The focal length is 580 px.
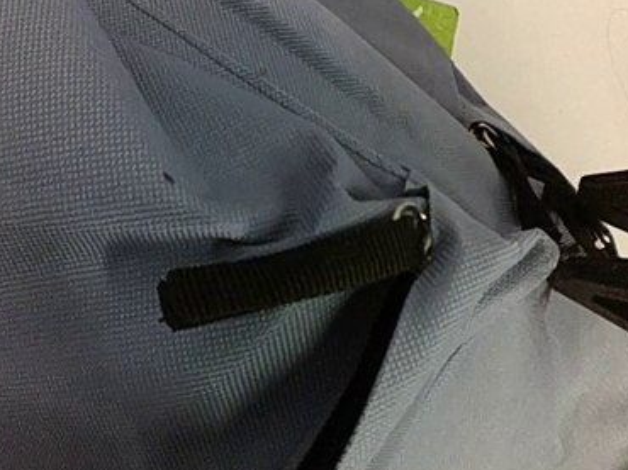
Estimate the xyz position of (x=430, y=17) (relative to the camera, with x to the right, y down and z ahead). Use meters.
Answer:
(0.054, -0.101, 0.253)

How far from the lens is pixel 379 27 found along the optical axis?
0.562ft

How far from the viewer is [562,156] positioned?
1.105 ft

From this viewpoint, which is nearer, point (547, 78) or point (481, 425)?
point (481, 425)

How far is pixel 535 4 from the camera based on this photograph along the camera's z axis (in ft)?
1.128

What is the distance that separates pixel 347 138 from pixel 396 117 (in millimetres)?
20

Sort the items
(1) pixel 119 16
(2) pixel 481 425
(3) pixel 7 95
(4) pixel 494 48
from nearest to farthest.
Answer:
1. (3) pixel 7 95
2. (1) pixel 119 16
3. (2) pixel 481 425
4. (4) pixel 494 48

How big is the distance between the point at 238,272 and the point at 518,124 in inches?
10.84

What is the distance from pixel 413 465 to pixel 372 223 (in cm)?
8.7

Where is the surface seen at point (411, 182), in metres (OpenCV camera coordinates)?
(0.023, -0.012, 0.134)

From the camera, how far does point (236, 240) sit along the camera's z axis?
0.101 m

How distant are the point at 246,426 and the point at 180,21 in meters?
0.090

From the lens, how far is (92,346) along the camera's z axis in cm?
9.9

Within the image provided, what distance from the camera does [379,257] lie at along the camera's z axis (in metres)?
0.096

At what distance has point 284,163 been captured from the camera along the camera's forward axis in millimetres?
112

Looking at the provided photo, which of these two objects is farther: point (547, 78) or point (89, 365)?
point (547, 78)

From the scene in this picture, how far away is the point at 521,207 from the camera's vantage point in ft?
0.531

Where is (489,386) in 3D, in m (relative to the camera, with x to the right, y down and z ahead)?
(0.052, 0.045, 0.162)

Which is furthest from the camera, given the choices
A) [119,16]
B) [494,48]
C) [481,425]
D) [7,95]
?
[494,48]

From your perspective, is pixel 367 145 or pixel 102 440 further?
pixel 367 145

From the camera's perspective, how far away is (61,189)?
0.296 feet

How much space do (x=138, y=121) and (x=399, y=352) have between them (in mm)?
60
